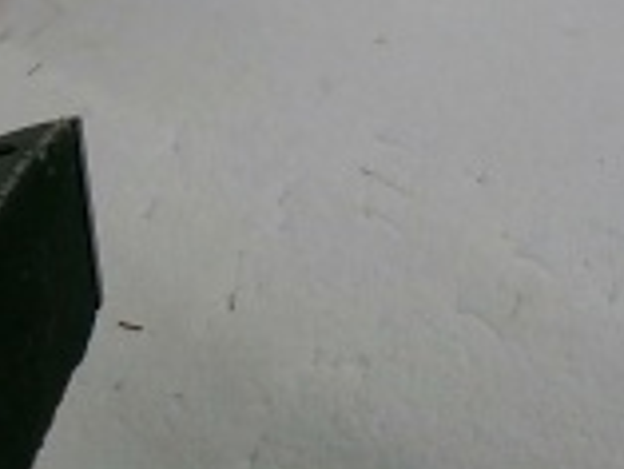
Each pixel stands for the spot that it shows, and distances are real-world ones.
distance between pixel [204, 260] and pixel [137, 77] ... 0.056 m
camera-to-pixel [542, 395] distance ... 0.164 m
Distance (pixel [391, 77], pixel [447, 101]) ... 0.015 m
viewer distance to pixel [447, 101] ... 0.206 m
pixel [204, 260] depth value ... 0.179 m
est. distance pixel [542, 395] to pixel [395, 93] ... 0.081 m
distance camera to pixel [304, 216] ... 0.186 m
